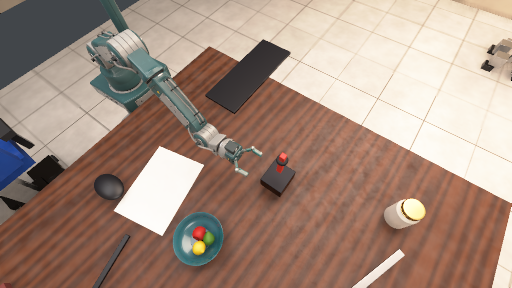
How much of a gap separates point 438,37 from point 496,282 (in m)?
2.227

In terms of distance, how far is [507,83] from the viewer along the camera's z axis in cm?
218.7

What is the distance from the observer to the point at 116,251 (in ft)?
2.743

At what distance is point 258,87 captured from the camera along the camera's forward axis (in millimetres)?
1175

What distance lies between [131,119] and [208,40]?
173.3 cm

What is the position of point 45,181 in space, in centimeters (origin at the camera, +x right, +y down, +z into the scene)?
(-151.8, 27.0, 175.0)

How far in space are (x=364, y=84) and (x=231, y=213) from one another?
188.2 cm

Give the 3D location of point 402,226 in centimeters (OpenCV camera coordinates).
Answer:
(49.5, 27.9, 82.1)

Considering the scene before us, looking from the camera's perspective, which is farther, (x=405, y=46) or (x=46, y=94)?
(x=405, y=46)

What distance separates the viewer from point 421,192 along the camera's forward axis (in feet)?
3.029

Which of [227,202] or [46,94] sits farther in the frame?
[46,94]

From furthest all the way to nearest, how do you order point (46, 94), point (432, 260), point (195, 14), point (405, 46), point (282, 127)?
point (195, 14) → point (405, 46) → point (46, 94) → point (282, 127) → point (432, 260)

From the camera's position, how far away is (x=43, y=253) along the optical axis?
0.849 metres

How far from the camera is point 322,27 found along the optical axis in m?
2.605

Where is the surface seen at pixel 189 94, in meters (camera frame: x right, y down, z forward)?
(-0.322, -0.240, 1.175)

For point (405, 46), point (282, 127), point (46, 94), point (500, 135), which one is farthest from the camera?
point (405, 46)

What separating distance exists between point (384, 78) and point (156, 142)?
2.100 meters

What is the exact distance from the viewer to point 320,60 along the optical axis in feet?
7.783

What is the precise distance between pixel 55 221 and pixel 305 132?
1.030 m

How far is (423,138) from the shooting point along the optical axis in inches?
76.32

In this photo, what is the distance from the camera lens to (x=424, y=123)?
2.005 metres

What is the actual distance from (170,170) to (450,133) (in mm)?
2154

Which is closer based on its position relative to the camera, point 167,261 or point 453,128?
point 167,261
